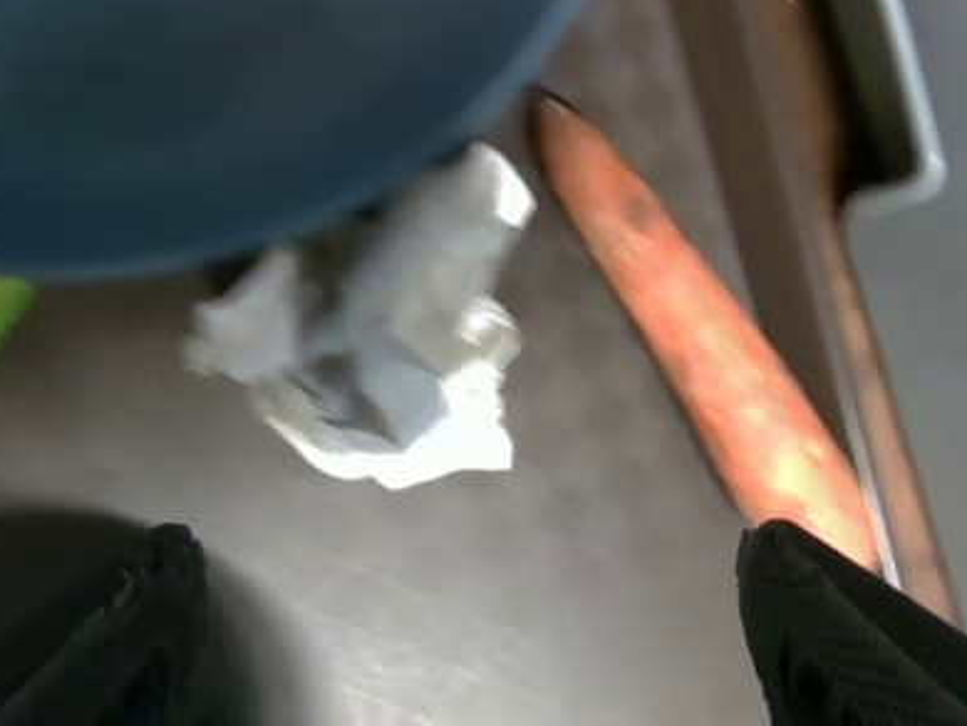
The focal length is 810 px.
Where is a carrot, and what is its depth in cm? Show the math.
Pixel: (784, 467)
Edge pixels: (660, 364), (743, 310)
Apparent size = √((743 - 660)² + (364 - 310)²) = 99 px
Actual size ≈ 2.2 cm
Distance from the camera = focal length · actual size / apparent size = 810 · 2.2 / 99 = 18.0 cm
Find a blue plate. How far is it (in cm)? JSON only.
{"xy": [78, 78], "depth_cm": 15.7}
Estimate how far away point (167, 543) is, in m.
0.088
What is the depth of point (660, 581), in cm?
20.1
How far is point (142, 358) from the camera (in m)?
0.167
